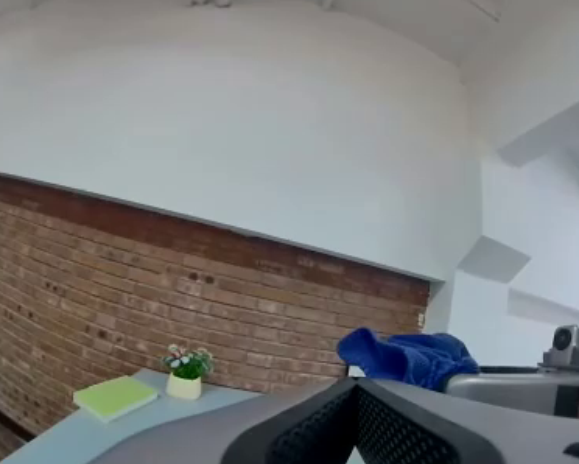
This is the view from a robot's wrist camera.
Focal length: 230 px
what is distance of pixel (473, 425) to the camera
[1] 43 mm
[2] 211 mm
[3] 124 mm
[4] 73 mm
[1]
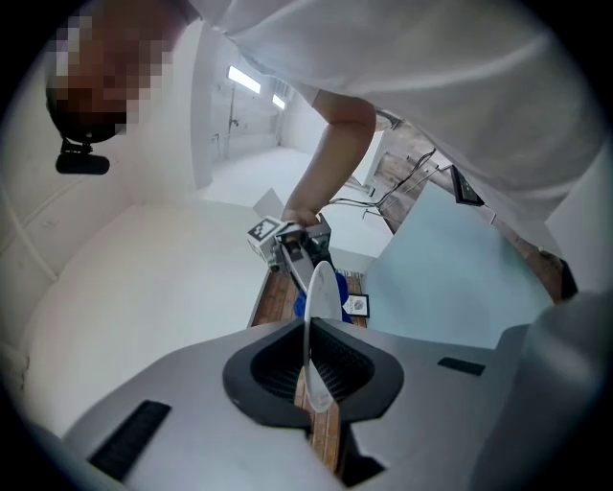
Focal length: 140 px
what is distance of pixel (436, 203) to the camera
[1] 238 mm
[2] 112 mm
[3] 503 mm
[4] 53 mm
[3]
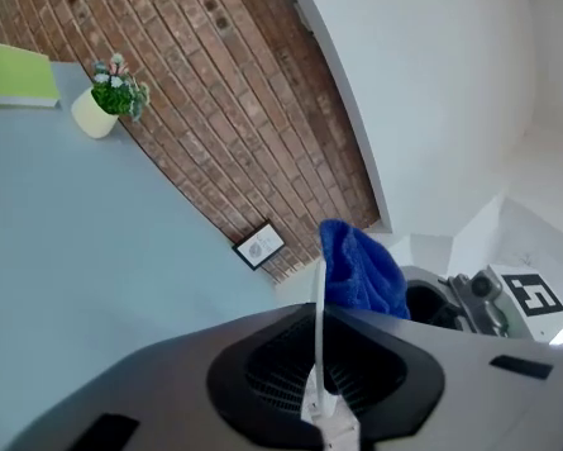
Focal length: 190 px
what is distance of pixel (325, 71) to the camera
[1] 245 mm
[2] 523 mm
[2]
